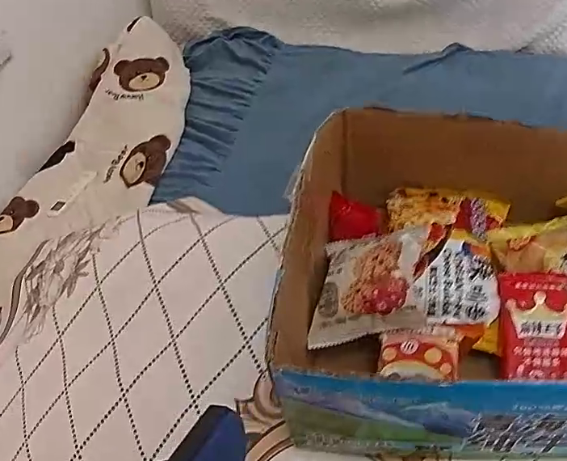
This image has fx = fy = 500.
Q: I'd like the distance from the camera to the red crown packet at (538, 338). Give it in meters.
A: 0.311 meters
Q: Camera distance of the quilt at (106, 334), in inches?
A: 16.7 inches
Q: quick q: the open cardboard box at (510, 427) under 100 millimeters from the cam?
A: no
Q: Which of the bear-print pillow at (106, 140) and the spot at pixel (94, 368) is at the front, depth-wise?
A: the spot at pixel (94, 368)
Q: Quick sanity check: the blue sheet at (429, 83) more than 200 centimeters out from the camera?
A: no
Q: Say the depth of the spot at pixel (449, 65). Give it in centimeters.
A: 138.1 centimeters
